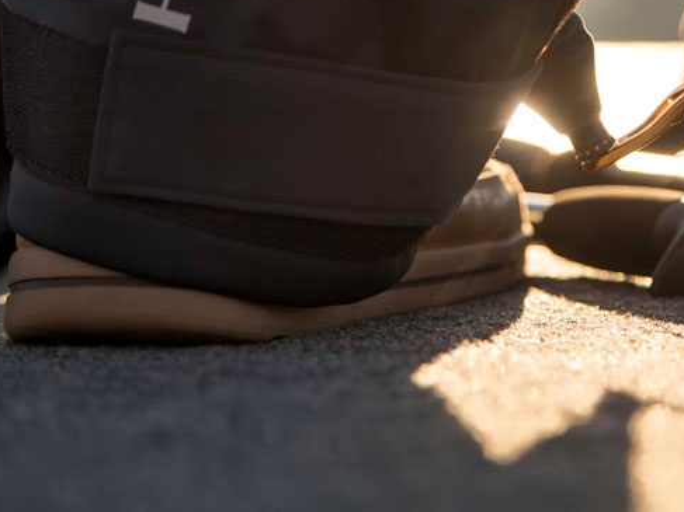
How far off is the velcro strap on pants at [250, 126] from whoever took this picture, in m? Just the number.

0.631

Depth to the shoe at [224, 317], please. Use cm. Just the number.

64.4

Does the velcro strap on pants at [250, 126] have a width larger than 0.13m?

no

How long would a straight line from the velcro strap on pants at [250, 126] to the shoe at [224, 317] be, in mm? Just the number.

81

